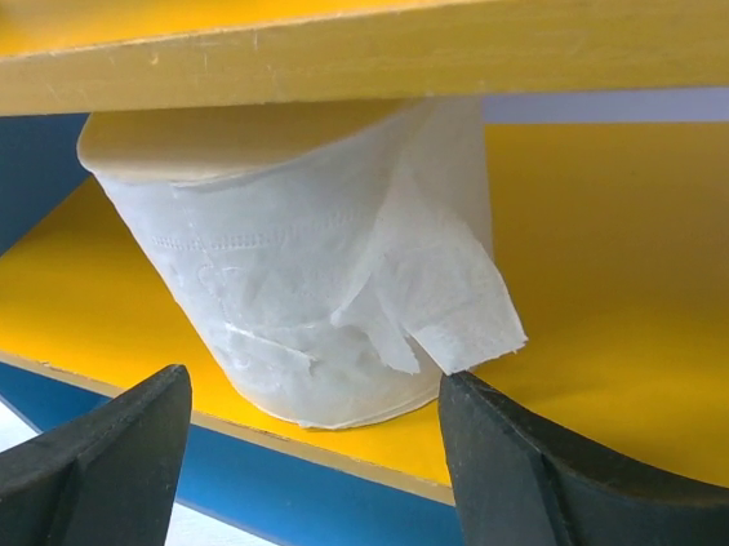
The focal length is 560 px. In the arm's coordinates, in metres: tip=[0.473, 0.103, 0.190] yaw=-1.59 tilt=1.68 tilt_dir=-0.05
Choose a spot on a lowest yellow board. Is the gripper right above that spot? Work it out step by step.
Lowest yellow board: pixel (687, 258)
Spot straight below the gripper: (314, 377)
Gap right in the picture: about 0.125 m
Gap up in the picture: about 0.058 m
Picture right, in the arm's axes = (cos(yaw), sin(yaw)) = (cos(-1.59), sin(-1.59)) = (-0.019, -1.000)
Picture up, in the arm's axes = (-sin(yaw), cos(yaw)) = (1.000, -0.019)
Move = gap right * picture right + gap up * picture up = 0.125 * (-0.019, -1.000) + 0.058 * (1.000, -0.019) = (0.056, -0.126) m
New position = tip + move = (0.473, 0.103) + (0.056, -0.126) = (0.529, -0.023) m
Distance to move = sqrt(0.056^2 + (-0.126)^2) = 0.138 m
Lined up (within 0.02 m)? 0.138 >= 0.02, so no
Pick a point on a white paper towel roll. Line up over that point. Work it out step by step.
White paper towel roll: pixel (299, 297)
Spot straight below the gripper: (314, 377)
Gap right in the picture: about 0.003 m
Gap up in the picture: about 0.006 m
Picture right, in the arm's axes = (cos(yaw), sin(yaw)) = (cos(-1.59), sin(-1.59)) = (-0.019, -1.000)
Picture up, in the arm's axes = (-sin(yaw), cos(yaw)) = (1.000, -0.019)
Move = gap right * picture right + gap up * picture up = 0.003 * (-0.019, -1.000) + 0.006 * (1.000, -0.019) = (0.006, -0.003) m
New position = tip + move = (0.473, 0.103) + (0.006, -0.003) = (0.479, 0.100) m
Distance to move = sqrt(0.006^2 + (-0.003)^2) = 0.007 m
Lined up before moving (within 0.02 m)? 0.007 < 0.02, so yes
